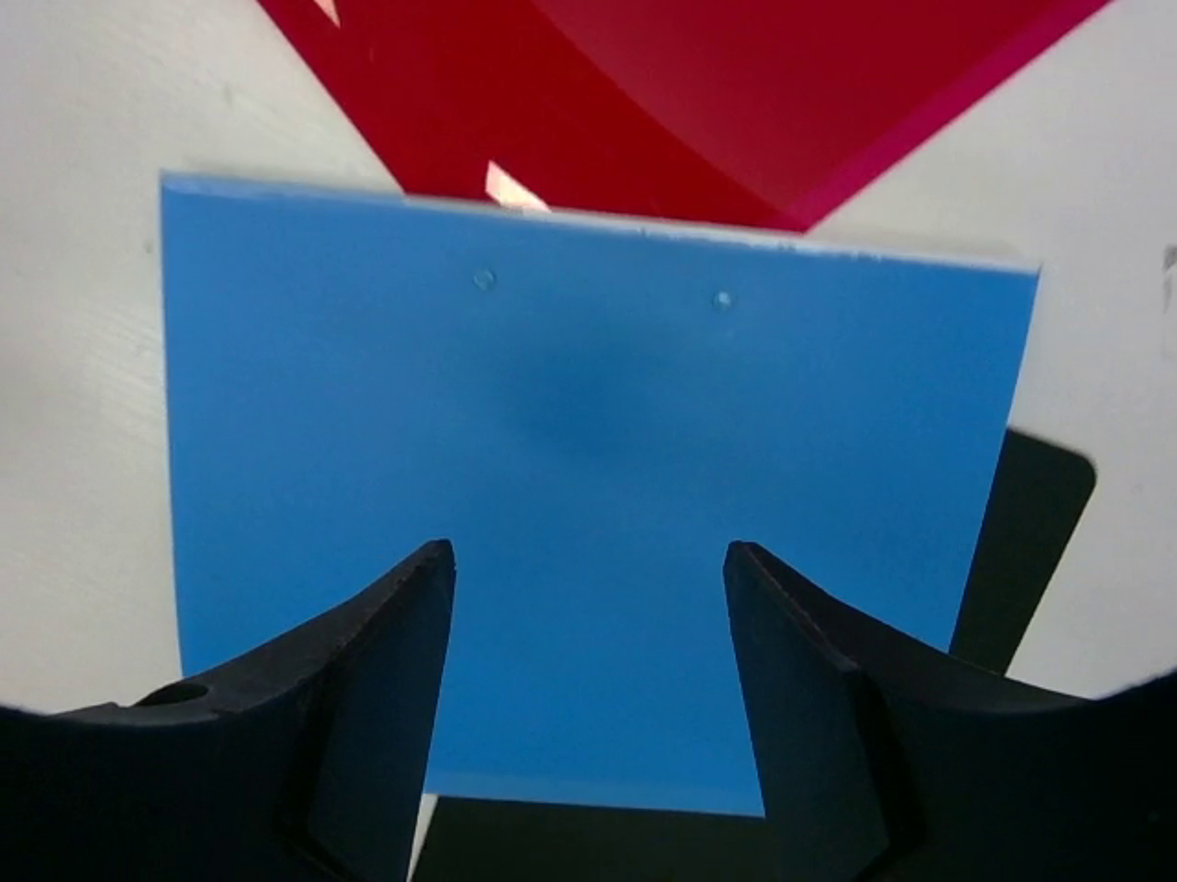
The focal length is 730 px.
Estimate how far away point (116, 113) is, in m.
0.255
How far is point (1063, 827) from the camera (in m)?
0.049
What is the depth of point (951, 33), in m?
0.254
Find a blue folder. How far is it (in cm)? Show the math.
Location: (594, 403)
Endpoints: (171, 470), (971, 551)
Span in the image = √((971 - 171)² + (551 - 470)²) = 804 px
Real span ≈ 30.5 cm
Depth = focal length × real span / span in the image = 730 × 30.5 / 804 = 27.7 cm
